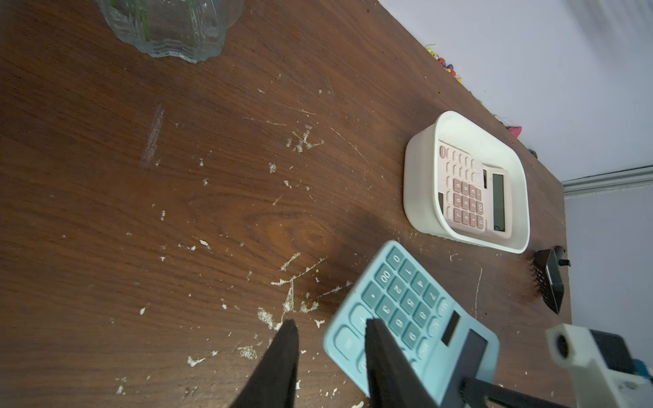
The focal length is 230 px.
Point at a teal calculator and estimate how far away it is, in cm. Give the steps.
Pixel: (447, 344)
Edges: (351, 289), (457, 389)
Apparent size = √((457 - 351)² + (389 - 289)²) = 146 px
Physical size ≈ 12.5 cm
Distance from the camera = focal length × physical size / apparent size = 230 × 12.5 / 146 = 19.7 cm
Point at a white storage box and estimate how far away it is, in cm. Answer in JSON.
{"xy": [452, 129], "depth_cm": 34.2}
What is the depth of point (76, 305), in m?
0.161
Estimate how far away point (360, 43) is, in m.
0.335
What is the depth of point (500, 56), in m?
0.434
